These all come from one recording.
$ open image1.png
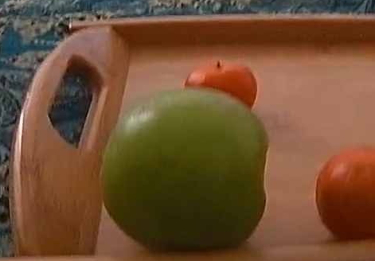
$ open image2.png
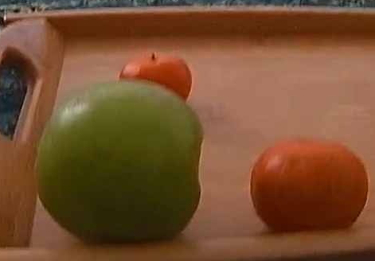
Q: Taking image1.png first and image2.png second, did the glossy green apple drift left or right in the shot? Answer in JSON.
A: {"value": "left"}
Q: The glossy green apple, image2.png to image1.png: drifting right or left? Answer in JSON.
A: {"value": "right"}
